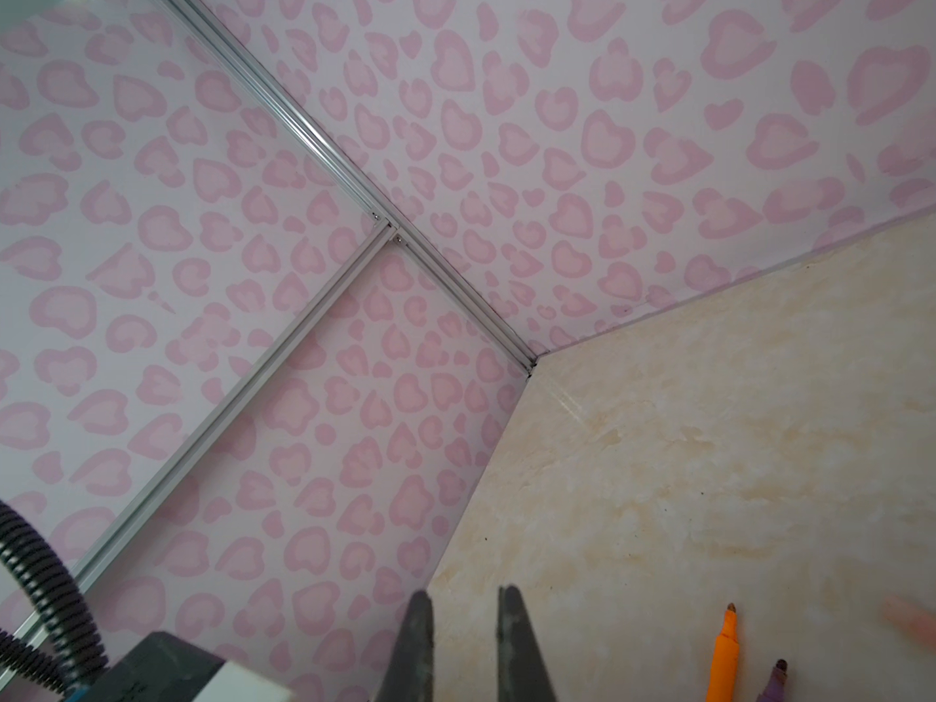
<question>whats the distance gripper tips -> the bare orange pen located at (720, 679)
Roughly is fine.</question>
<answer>~0.32 m</answer>
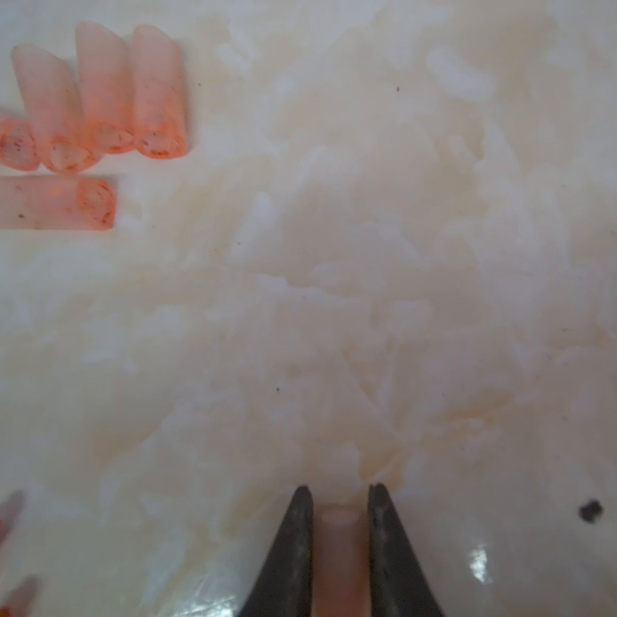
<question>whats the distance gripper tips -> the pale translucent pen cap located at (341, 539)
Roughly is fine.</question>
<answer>~0.01 m</answer>
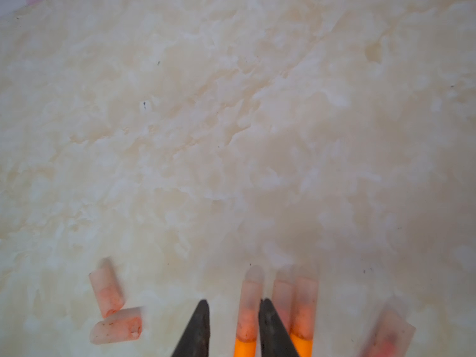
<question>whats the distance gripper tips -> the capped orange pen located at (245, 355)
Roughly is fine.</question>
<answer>~0.08 m</answer>
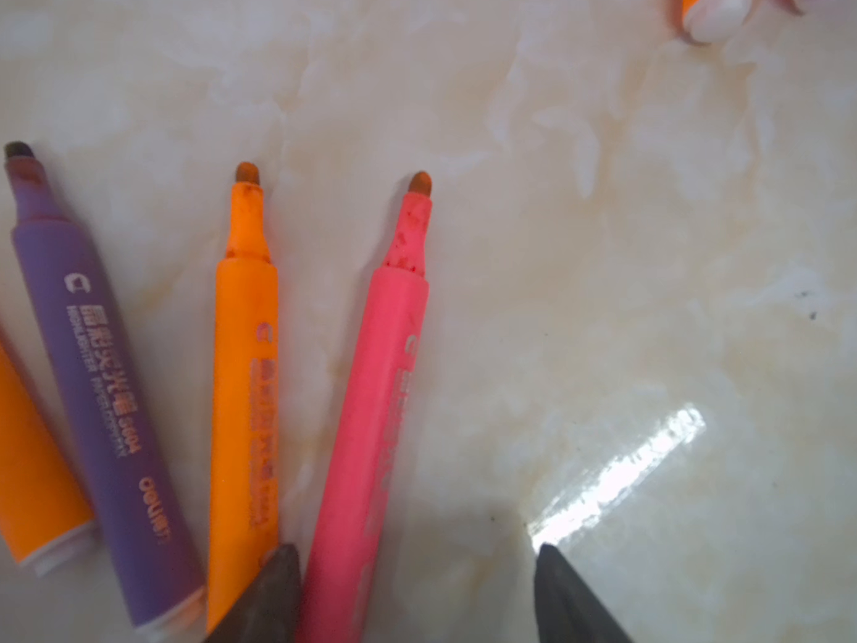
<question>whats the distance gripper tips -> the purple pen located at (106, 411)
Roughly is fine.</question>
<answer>~0.08 m</answer>
